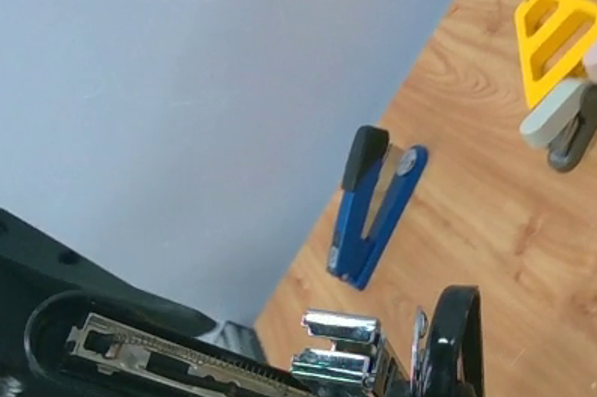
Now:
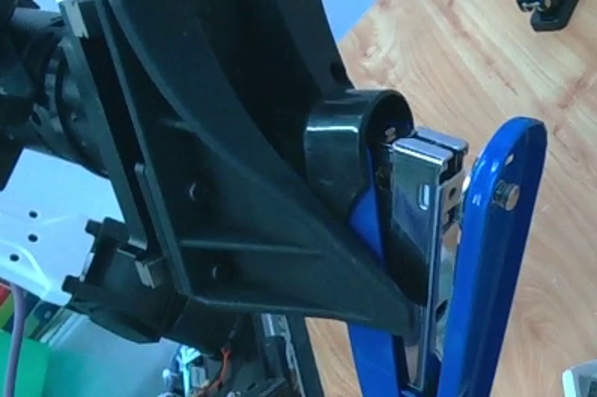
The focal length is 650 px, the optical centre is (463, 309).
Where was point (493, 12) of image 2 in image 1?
[442, 178]
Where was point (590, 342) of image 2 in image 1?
out of view
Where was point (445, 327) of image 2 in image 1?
out of view
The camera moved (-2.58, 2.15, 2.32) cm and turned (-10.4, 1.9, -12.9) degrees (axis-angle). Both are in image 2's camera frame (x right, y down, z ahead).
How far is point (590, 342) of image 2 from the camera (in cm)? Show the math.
Same point in image 1: out of view, so can't triangulate
Estimated depth ≈ 37.2 cm
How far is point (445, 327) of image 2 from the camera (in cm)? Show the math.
Same point in image 1: out of view, so can't triangulate
Estimated depth ≈ 20.3 cm
